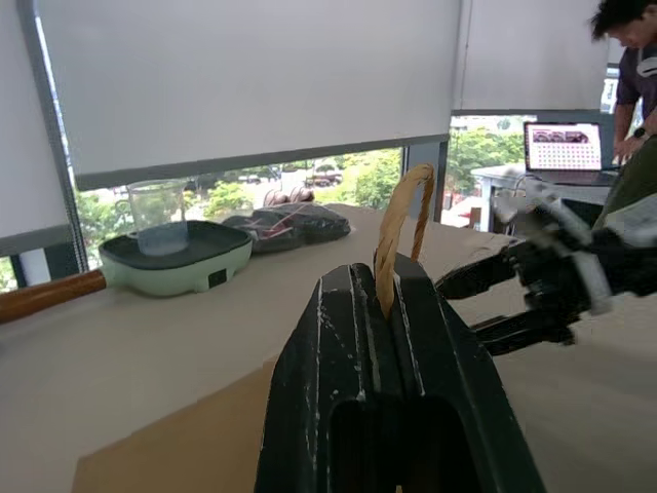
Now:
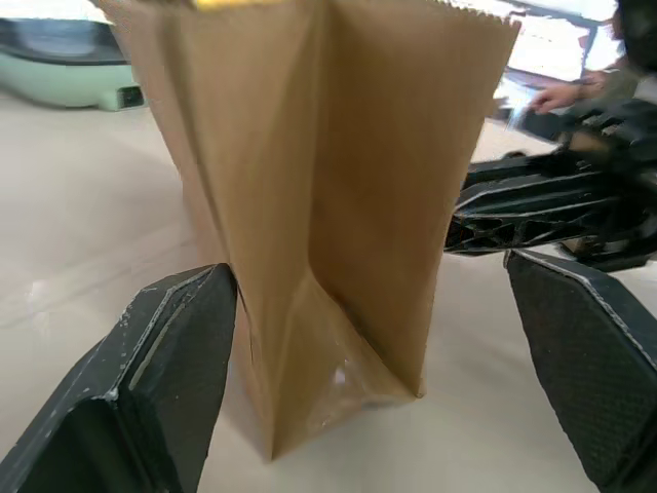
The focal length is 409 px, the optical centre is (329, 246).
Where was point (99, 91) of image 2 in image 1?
[196, 280]
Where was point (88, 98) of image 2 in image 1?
[188, 285]
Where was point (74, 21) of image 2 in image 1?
[174, 227]
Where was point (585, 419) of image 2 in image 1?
on the gripper
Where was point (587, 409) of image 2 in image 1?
on the gripper
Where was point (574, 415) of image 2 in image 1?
on the gripper
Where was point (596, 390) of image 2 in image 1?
on the gripper
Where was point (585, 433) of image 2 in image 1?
on the gripper
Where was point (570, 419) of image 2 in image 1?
on the gripper
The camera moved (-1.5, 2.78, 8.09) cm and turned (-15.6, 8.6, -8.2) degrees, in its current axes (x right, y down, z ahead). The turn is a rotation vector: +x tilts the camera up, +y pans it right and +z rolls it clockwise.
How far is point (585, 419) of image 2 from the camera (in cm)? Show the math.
Match in image 1: it moves with the camera, so can't triangulate
Depth by eye: about 7.0 cm
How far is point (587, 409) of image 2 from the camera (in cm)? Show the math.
Match in image 1: it moves with the camera, so can't triangulate
Depth by eye: about 7.0 cm
